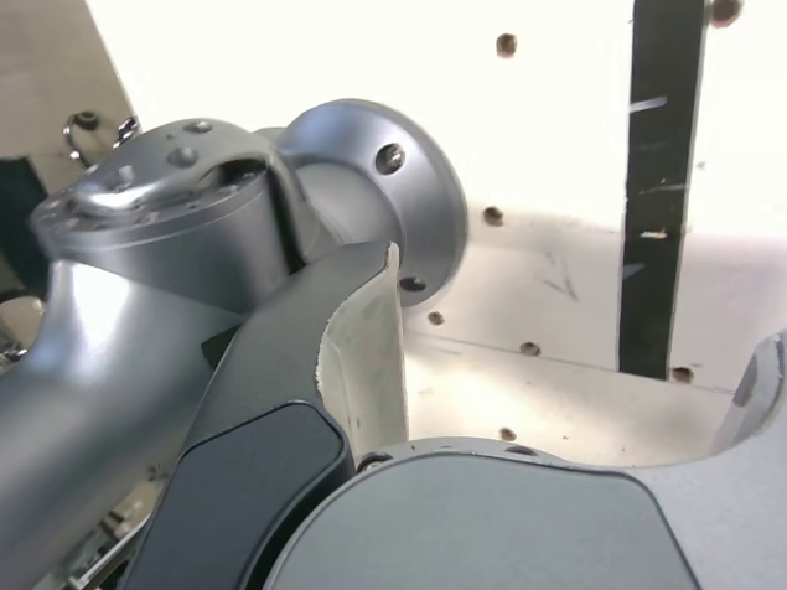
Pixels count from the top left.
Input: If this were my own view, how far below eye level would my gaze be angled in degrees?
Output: 44
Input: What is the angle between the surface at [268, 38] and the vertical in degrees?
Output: 90
